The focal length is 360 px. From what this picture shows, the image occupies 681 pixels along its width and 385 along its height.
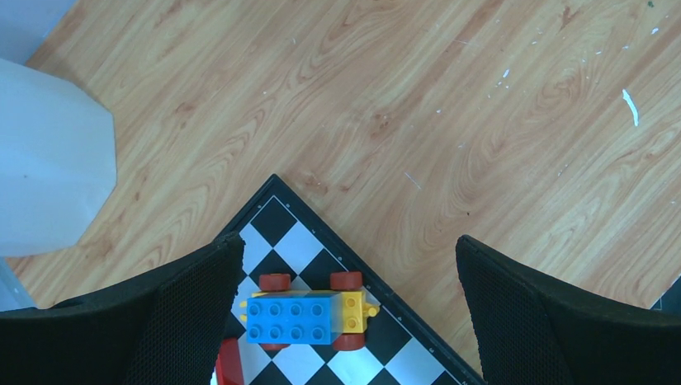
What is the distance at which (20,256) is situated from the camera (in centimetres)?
43.3

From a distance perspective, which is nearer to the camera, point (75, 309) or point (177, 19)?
point (75, 309)

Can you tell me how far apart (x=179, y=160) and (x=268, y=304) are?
0.22 metres

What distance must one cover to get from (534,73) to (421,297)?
0.750 feet

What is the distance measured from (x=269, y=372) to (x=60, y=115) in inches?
13.15

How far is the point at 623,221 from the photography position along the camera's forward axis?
28.6cm

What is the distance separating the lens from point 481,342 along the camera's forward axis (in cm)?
11.9

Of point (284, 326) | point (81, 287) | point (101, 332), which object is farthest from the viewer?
point (81, 287)

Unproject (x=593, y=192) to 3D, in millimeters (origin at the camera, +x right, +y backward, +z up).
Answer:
(215, -295, 0)

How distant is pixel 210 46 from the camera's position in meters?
0.41

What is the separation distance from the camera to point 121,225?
1.330ft

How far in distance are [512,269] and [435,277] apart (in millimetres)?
224

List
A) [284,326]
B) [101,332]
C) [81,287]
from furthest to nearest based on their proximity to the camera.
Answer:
[81,287] > [284,326] > [101,332]

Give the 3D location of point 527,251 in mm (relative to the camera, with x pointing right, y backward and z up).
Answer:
(161, -301, -50)

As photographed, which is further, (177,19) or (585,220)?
(177,19)

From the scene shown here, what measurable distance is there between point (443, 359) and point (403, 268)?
8.1cm

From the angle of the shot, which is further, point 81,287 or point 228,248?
point 81,287

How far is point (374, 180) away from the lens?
0.34 m

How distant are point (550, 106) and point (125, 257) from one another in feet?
1.51

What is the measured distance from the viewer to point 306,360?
312 mm

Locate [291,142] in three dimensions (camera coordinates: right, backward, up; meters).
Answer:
(-0.050, -0.369, 0.052)

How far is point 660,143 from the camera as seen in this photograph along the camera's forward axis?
11.32 inches

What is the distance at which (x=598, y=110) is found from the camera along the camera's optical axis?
11.92 inches
